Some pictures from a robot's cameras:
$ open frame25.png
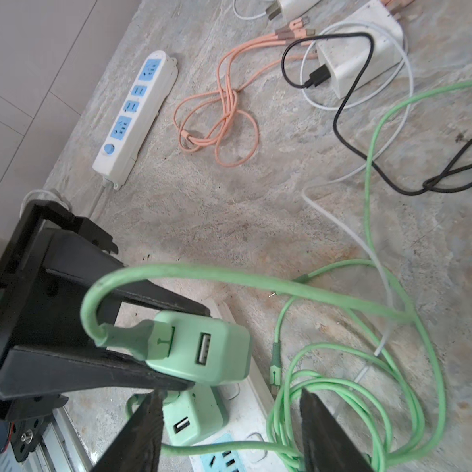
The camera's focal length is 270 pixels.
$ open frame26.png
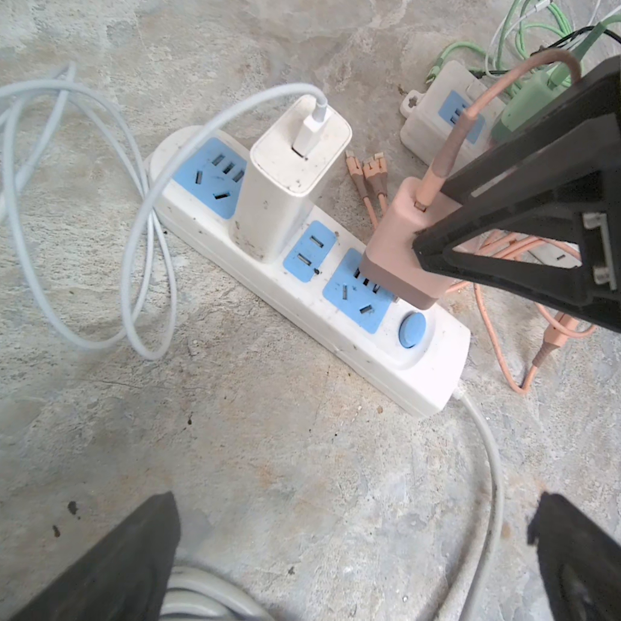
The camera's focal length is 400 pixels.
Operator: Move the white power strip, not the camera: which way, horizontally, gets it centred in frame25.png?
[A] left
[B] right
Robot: B
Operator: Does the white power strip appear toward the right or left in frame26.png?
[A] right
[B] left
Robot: A
